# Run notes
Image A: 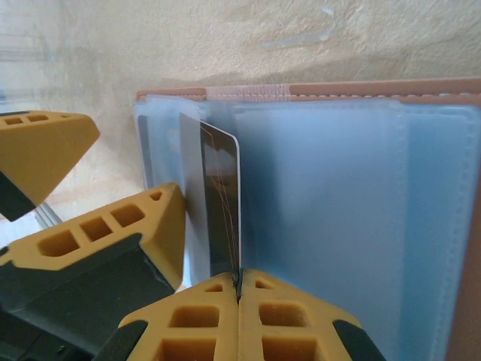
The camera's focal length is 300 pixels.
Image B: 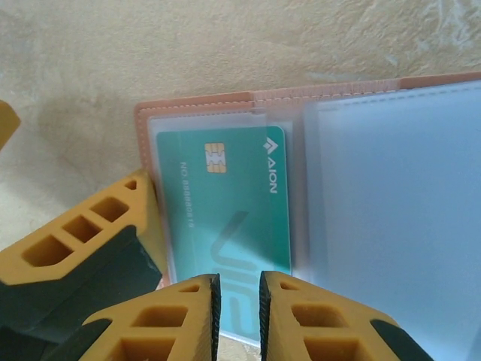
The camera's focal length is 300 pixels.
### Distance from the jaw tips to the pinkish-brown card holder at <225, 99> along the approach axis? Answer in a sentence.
That'd be 0.041 m.

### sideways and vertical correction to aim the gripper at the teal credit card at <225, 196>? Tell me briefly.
Approximately 0.006 m to the left and 0.017 m up.

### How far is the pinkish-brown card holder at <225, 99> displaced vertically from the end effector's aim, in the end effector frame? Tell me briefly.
Target offset 0.050 m up.

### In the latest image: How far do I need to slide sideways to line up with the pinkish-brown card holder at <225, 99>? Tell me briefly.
About 0.006 m to the left, I think.

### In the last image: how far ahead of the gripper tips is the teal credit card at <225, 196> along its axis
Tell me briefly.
Approx. 0.028 m.

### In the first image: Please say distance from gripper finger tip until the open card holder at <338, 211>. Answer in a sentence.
It's 0.038 m.

